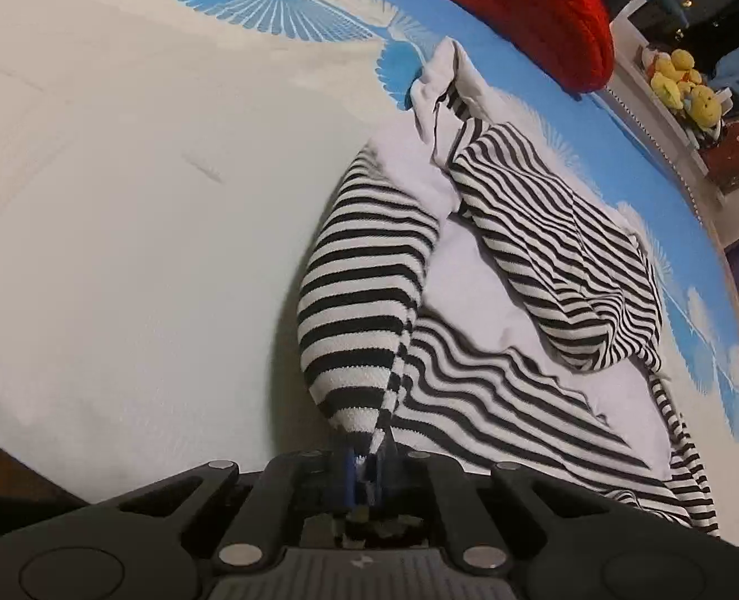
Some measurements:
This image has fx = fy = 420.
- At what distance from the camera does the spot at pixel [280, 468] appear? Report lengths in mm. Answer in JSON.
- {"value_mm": 91}
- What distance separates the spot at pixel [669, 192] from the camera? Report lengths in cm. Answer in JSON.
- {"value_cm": 97.1}
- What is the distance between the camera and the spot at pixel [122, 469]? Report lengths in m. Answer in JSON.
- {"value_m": 0.149}
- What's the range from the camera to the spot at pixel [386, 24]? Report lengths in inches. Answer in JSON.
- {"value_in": 18.1}
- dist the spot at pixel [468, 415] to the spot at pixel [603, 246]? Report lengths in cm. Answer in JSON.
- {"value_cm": 30.0}
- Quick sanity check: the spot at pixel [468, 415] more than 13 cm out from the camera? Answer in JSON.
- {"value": true}
